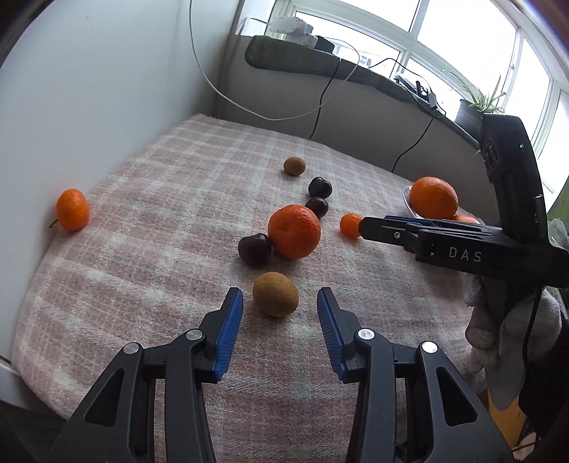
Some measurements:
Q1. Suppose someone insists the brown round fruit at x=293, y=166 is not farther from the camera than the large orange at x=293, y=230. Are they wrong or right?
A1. Wrong.

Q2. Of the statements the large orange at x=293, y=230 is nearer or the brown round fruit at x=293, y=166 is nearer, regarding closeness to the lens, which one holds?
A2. The large orange is nearer.

